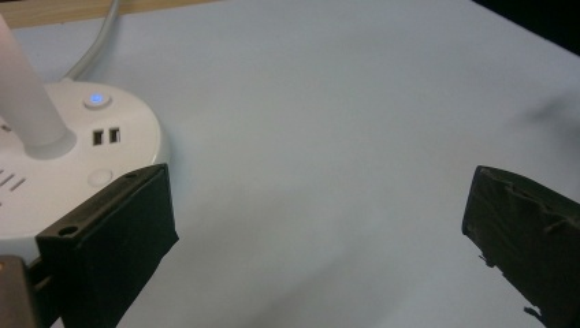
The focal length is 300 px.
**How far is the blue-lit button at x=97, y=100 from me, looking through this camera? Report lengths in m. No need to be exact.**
0.19m

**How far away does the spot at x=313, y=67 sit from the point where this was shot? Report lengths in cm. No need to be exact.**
31cm

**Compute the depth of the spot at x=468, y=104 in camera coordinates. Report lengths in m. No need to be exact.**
0.32m

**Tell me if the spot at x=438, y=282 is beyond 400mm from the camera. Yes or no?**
no

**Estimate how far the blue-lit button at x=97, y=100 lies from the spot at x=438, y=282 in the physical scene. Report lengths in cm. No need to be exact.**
25cm

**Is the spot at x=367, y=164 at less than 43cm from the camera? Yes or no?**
yes

